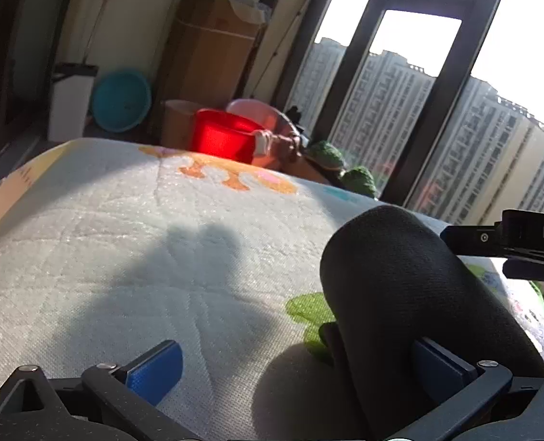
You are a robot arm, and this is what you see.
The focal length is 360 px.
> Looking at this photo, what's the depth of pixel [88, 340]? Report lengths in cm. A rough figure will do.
14
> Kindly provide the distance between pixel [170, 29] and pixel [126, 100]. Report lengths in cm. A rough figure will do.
48
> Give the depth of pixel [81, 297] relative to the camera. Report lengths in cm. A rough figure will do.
17
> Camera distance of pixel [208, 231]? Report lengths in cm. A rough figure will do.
27
